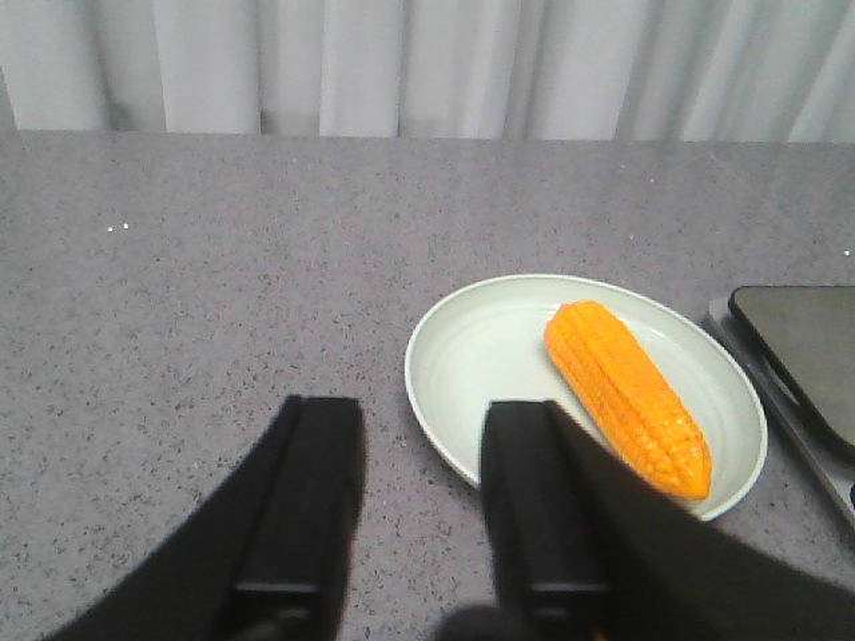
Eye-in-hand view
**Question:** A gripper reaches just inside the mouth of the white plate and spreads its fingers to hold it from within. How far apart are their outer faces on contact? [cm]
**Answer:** 18.7 centimeters

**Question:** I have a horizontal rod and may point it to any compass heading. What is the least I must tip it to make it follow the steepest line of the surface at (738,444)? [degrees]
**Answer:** 49°

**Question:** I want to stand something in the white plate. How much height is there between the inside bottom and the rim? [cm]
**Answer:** 2.3 centimeters

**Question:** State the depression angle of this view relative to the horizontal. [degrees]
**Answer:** 38°

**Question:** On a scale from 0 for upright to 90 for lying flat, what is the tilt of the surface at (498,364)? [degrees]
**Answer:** 87°

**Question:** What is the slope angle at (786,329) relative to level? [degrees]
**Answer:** 2°

